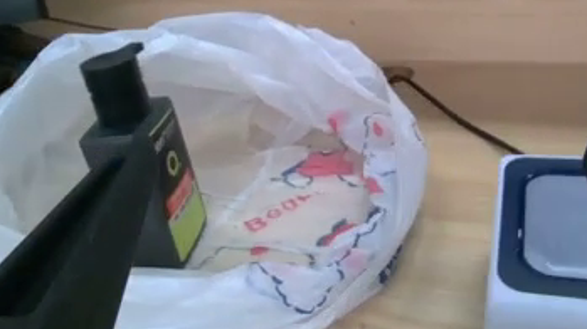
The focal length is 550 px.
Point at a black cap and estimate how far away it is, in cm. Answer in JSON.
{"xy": [118, 93], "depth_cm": 30.4}
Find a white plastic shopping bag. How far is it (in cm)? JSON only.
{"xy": [300, 131], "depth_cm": 46.1}
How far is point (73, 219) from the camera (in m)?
0.092
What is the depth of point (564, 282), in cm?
22.8
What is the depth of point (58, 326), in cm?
7.7
